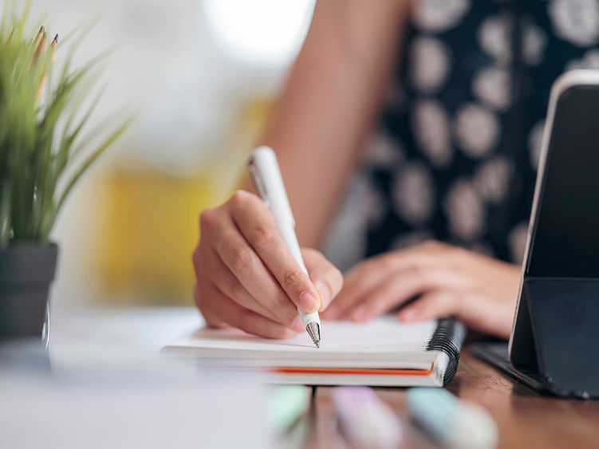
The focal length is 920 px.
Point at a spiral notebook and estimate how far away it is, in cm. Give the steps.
Pixel: (340, 352)
Edges: (167, 349), (457, 354)
Size in pixels = sqrt((457 - 167)**2 + (354 - 349)**2) = 290 px
Real size ~ 16.3 cm
Distance from the camera = focal length * real size / size in pixels = 920 * 16.3 / 290 = 51.7 cm
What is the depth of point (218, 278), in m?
0.580
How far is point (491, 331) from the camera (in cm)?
70.0
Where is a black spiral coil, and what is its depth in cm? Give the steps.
Pixel: (448, 343)
Edges: (448, 317), (448, 382)
Size in pixels = 382 - 317 = 65 px
Real size ~ 3.9 cm
Distance from the camera = focal length * real size / size in pixels = 920 * 3.9 / 65 = 55.2 cm
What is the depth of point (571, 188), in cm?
49.1
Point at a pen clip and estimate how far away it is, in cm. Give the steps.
Pixel: (258, 183)
Edges: (250, 159), (269, 207)
Size in pixels = sqrt((269 - 250)**2 + (207 - 159)**2) = 52 px
Real size ~ 3.4 cm
Distance from the camera = focal length * real size / size in pixels = 920 * 3.4 / 52 = 60.2 cm
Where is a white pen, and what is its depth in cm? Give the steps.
Pixel: (281, 215)
Edges: (260, 147), (319, 346)
Size in pixels = sqrt((319 - 260)**2 + (346 - 147)**2) = 208 px
Real size ~ 13.7 cm
Distance from the camera = focal length * real size / size in pixels = 920 * 13.7 / 208 = 60.6 cm
